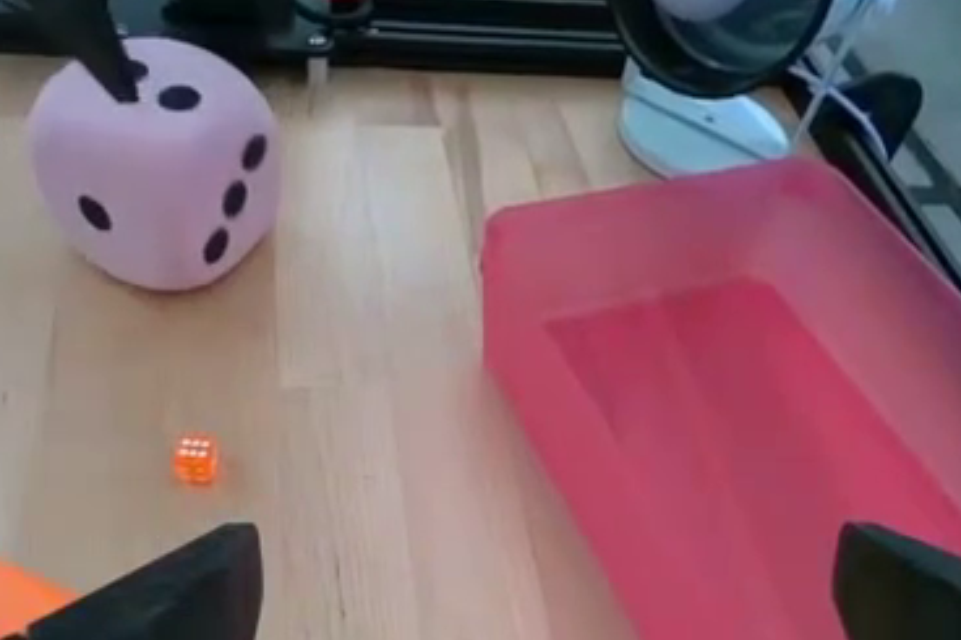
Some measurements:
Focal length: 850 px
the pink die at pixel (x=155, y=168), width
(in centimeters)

9.6

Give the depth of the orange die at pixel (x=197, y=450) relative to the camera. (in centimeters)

32.0

